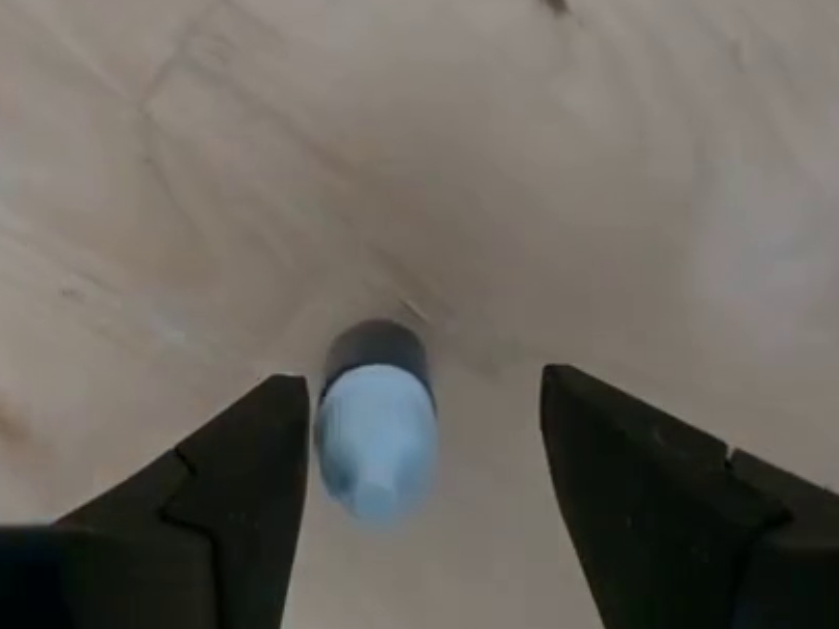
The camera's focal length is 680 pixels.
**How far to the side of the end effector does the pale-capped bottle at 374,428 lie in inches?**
Left 0.3 inches.

